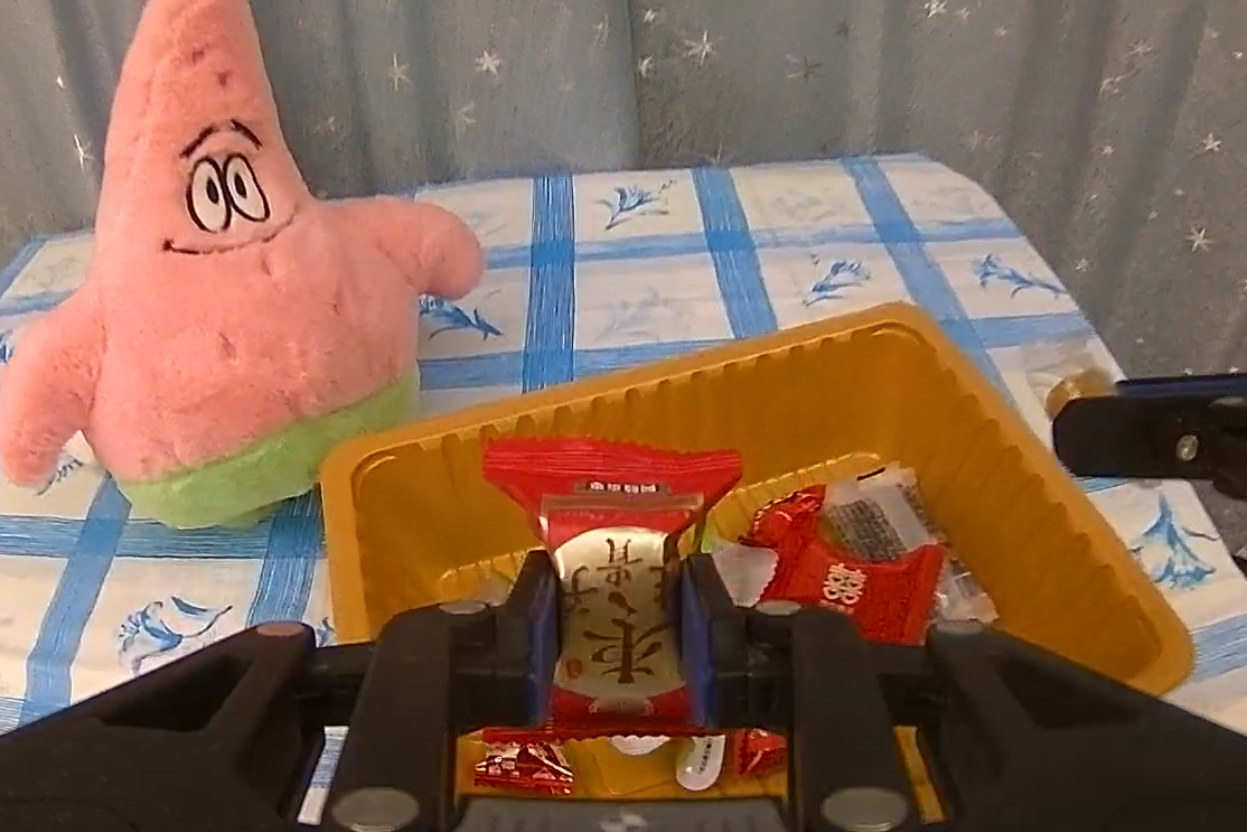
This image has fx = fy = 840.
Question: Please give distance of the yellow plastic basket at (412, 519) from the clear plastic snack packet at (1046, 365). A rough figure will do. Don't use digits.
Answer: Thirty-five centimetres.

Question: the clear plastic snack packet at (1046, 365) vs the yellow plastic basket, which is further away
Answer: The clear plastic snack packet.

